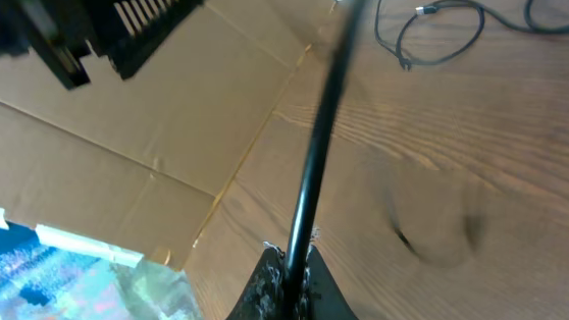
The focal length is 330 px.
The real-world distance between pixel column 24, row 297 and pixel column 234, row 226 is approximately 47.3 cm.
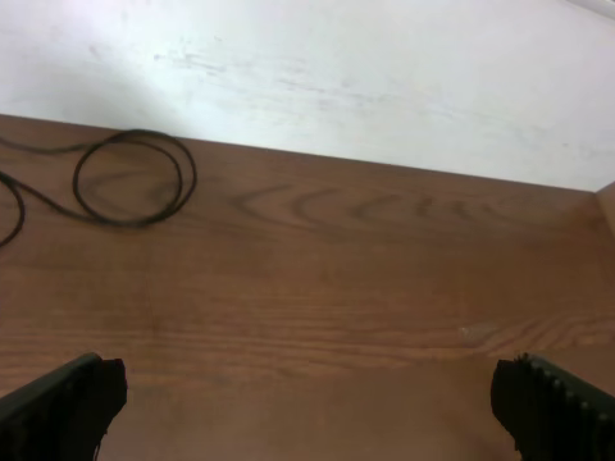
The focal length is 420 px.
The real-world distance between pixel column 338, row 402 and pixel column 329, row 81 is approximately 42.1 cm.
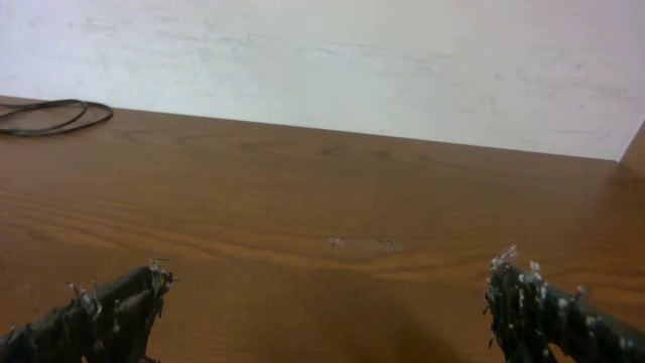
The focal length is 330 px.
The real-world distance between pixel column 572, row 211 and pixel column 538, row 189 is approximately 5.7 cm.
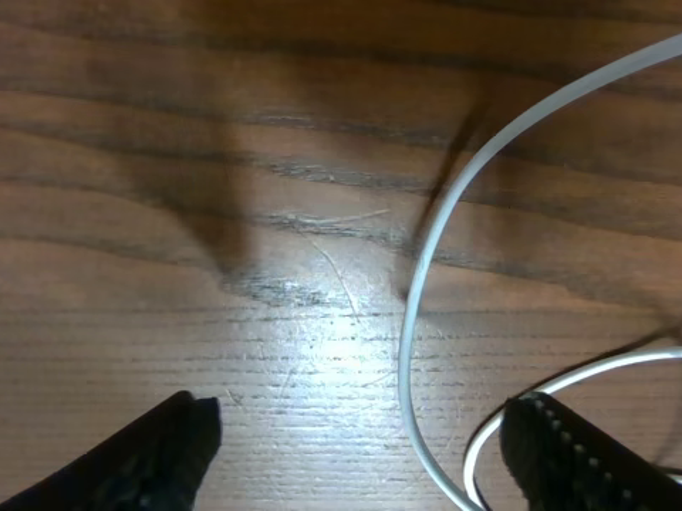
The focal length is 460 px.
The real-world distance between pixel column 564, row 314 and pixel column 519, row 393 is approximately 2.9 cm.
